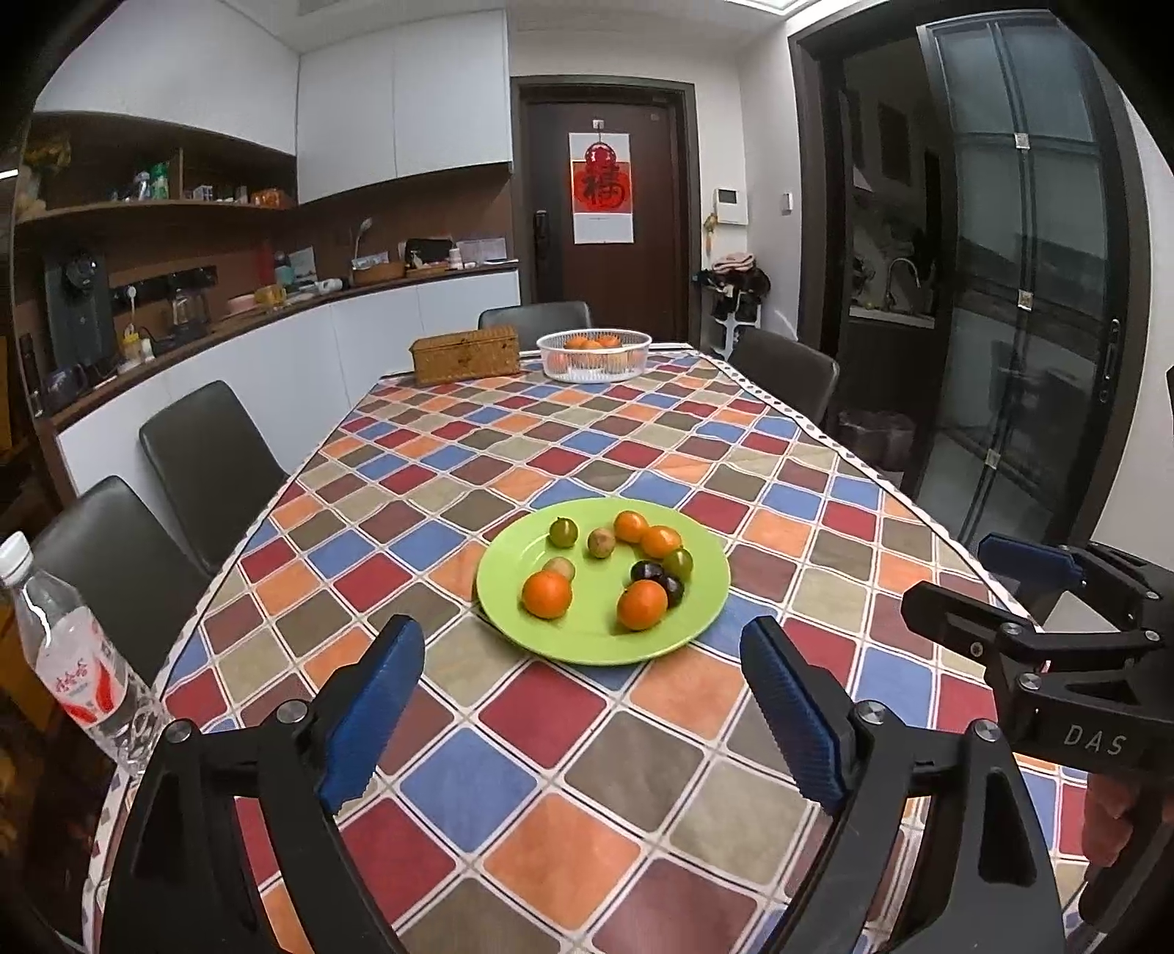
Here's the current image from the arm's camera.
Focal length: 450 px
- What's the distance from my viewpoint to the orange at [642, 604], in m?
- About 0.325 m from the camera.
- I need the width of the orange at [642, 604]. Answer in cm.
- It measures about 3.4 cm.
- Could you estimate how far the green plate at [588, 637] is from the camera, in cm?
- Approximately 32.9 cm.
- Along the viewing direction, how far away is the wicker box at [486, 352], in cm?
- I'd estimate 98.4 cm.
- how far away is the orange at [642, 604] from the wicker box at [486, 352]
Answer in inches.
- About 32.3 in.
